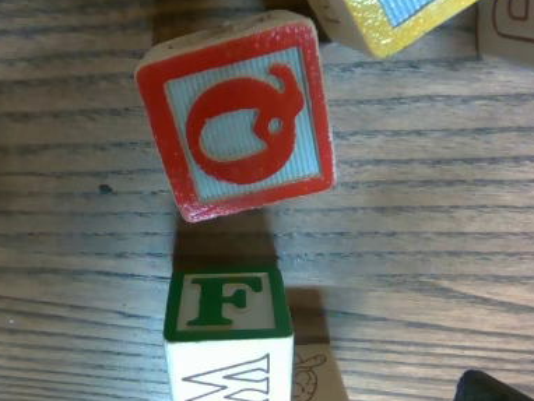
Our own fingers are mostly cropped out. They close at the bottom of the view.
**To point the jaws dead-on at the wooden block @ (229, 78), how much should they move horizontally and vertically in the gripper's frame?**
The horizontal and vertical correction to target the wooden block @ (229, 78) is 0.4 centimeters to the right and 6.2 centimeters up.

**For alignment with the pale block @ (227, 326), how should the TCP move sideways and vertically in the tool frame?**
To face the pale block @ (227, 326) head-on, the hand should translate 0.5 centimeters to the right and 0.7 centimeters up.

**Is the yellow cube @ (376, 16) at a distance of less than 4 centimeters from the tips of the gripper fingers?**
no

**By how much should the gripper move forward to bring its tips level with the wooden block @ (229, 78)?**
To be level with the wooden block @ (229, 78), the gripper must still advance 0.6 centimeters.

